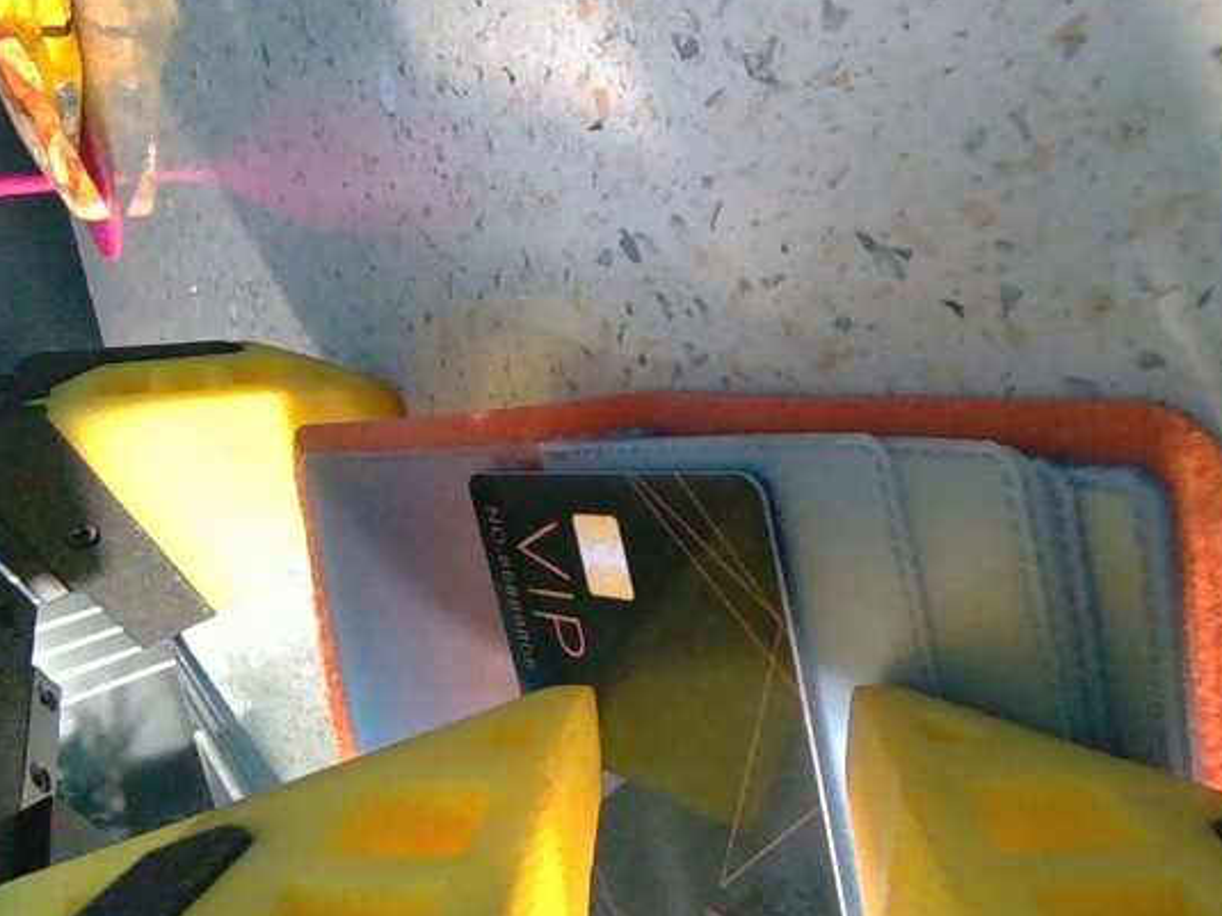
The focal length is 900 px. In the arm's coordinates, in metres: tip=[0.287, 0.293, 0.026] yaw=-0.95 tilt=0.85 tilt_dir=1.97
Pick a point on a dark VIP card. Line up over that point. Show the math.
Dark VIP card: at (633, 579)
Where the gripper would land: (780, 698)
Error right in the image ≈ -0.022 m
Error up in the image ≈ 0.007 m
Image right, in the arm's axes = (cos(yaw), sin(yaw)) = (cos(-0.95), sin(-0.95)) = (0.582, -0.813)
Image up, in the arm's axes = (-sin(yaw), cos(yaw)) = (0.813, 0.582)
Move = error right · image right + error up · image up = -0.022 · (0.582, -0.813) + 0.007 · (0.813, 0.582) = (-0.007, 0.022) m
Target = tip + move = (0.287, 0.293) + (-0.007, 0.022) = (0.280, 0.315) m
Distance to move = √((-0.007)² + 0.022²) = 0.023 m
Lined up before moving (within 0.02 m)? 0.023 ≥ 0.02, so no
